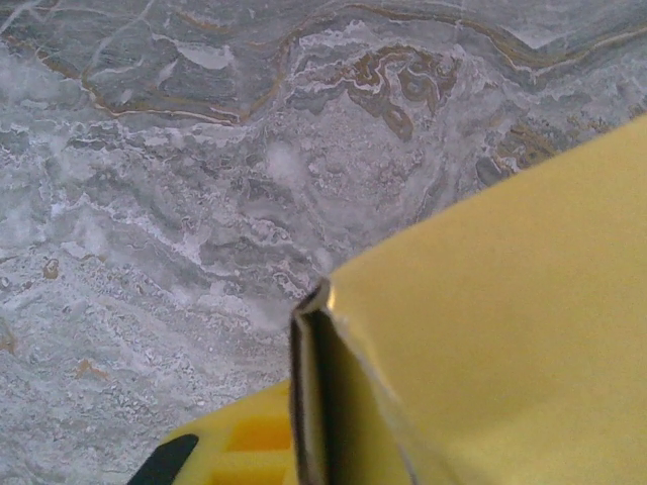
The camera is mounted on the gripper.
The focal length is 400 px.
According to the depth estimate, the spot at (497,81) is nineteen centimetres from the camera.
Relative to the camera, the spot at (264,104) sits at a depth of nineteen centimetres.
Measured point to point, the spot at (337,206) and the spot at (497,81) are ten centimetres apart.
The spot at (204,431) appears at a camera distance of six centimetres.
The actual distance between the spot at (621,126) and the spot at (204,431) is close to twenty-one centimetres.
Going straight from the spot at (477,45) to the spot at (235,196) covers fourteen centimetres.
